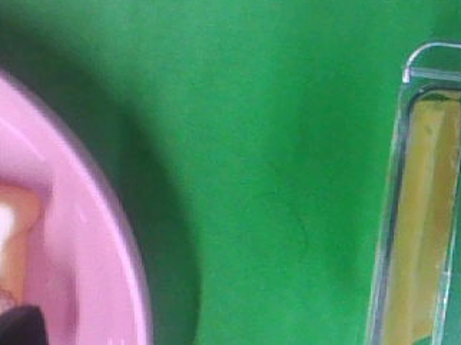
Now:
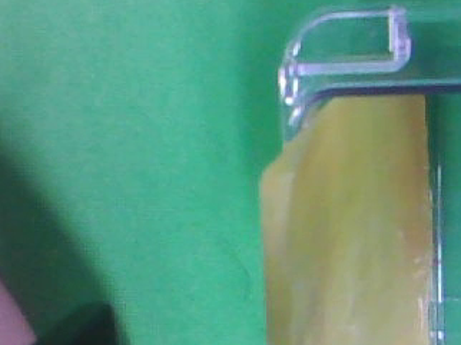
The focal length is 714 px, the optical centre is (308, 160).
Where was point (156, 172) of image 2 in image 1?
[251, 148]
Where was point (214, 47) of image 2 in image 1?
[314, 61]
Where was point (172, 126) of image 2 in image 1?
[271, 115]
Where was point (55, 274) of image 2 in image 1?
[151, 219]
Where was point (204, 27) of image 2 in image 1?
[310, 46]
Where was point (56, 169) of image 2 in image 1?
[173, 135]
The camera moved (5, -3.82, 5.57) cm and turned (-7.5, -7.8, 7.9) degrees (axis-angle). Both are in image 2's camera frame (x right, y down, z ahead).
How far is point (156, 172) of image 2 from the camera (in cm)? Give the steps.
In image 1: (251, 148)
Lens distortion: small
Without the rotation = (251, 148) rotated by (7.5, 7.8, -7.9) degrees = (340, 55)
Shift in x = 340 - 156 = 184 px
Pixels from centre = 340 - 308 = 32 px
Depth = (focal length × move right - pixels from centre × move ahead) / shift = (714 × 5 - 32 × 5.57) / 184 = (3570 - 178.24) / 184 = 3391.76 / 184 = 18.4 cm
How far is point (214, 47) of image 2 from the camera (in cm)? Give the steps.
In image 1: (314, 61)
Lens distortion: small
Without the rotation = (314, 61) rotated by (7.5, 7.8, -7.9) degrees = (392, -45)
Shift in x = 392 - 214 = 178 px
Pixels from centre = 392 - 308 = 84 px
Depth = (focal length × move right - pixels from centre × move ahead) / shift = (714 × 5 - 84 × 5.57) / 178 = (3570 - 467.88) / 178 = 3102.12 / 178 = 17.4 cm
